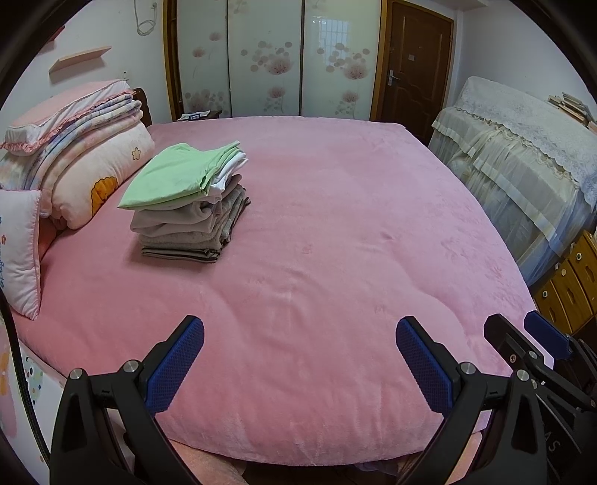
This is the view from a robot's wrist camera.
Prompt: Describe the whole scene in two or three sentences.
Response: A bedroom is seen from behind dark gripper jaws with blue pads, with a large bed under a pink cover filling most of the view. A stack of folded fabric sits on the bed near a pile of bedding and pillows on the left. Behind it are sliding panels with a floral pattern and a brown door, and something draped in pale lacy cloth stands on the right.

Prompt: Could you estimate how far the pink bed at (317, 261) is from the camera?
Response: Relative to the camera, the pink bed at (317, 261) sits at a depth of 48.4cm.

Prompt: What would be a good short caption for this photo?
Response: A robot gripper faces a neatly folded stack of fabric on a bed.

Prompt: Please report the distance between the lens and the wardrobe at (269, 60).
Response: The camera is separated from the wardrobe at (269, 60) by 155.3cm.

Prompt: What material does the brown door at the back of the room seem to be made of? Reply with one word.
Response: Wood

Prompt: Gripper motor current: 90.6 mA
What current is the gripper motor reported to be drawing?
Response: 90.6 mA

